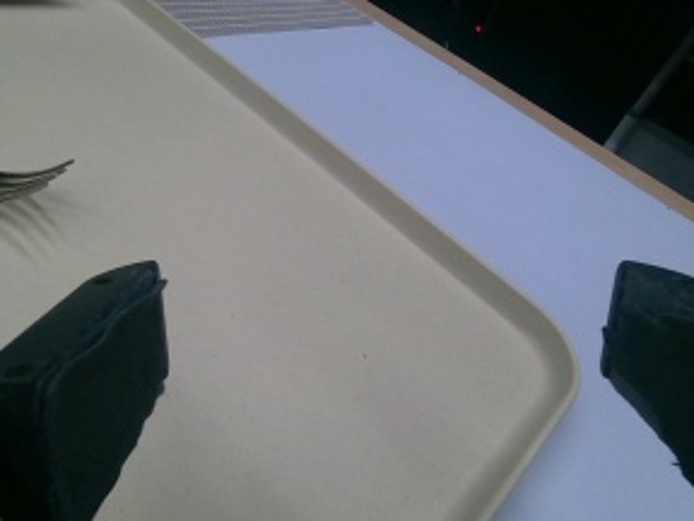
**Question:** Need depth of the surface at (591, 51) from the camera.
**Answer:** Approx. 156.3 centimeters.

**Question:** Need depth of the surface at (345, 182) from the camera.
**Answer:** Approx. 26.4 centimeters.

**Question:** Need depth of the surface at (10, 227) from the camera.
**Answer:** Approx. 18.3 centimeters.

